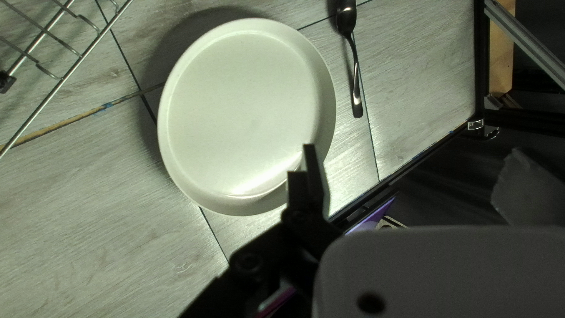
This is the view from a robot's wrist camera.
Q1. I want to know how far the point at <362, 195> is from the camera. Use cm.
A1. 58.1

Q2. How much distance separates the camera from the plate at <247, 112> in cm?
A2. 41.5

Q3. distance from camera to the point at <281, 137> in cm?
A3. 45.3

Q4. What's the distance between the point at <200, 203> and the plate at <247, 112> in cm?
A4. 13.1

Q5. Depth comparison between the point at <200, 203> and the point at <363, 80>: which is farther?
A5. point at <363, 80>

